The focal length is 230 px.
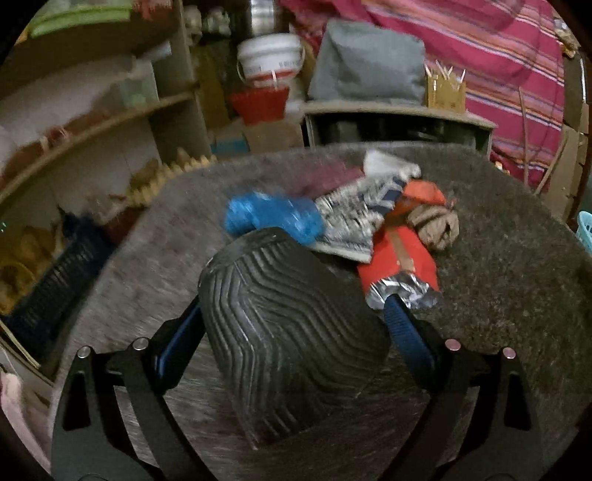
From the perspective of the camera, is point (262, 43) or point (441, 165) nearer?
point (441, 165)

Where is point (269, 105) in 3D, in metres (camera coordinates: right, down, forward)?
(-0.093, -0.464, 0.715)

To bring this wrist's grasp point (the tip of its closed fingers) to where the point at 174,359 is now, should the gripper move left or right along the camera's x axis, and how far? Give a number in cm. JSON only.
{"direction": "left", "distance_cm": 4.6}

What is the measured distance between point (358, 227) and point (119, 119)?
23.05 inches

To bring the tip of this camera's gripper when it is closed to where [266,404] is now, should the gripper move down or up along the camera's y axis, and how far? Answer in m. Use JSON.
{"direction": "down", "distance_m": 0.022}

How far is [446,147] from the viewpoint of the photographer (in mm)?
414

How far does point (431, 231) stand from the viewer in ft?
0.589

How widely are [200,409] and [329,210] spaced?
19.7cm

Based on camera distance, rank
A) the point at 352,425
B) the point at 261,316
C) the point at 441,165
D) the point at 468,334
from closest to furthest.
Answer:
the point at 261,316, the point at 352,425, the point at 468,334, the point at 441,165

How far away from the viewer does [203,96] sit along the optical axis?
70.4 centimetres

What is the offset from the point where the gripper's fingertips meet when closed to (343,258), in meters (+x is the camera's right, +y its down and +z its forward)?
(0.045, -0.014, 0.081)

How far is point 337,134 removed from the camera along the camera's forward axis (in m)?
0.854

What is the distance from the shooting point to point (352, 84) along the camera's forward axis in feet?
2.473

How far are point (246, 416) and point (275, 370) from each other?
22mm

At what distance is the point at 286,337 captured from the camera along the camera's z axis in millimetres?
75

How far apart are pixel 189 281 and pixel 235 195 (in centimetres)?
17.0

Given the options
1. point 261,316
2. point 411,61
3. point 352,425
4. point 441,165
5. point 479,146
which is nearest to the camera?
point 261,316

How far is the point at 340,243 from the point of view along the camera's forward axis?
0.177 meters

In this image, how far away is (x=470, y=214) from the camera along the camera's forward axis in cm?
23.1

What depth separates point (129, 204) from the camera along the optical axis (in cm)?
60.2

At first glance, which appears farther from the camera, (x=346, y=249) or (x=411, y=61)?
(x=411, y=61)

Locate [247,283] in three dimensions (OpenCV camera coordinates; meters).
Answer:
(-0.019, 0.018, 0.086)

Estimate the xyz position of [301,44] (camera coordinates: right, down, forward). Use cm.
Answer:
(2.5, -87.7, 77.1)

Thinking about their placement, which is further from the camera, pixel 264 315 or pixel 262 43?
pixel 262 43

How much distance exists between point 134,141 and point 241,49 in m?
0.603

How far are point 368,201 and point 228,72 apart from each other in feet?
3.581

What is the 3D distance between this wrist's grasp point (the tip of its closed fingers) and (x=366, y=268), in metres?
0.062
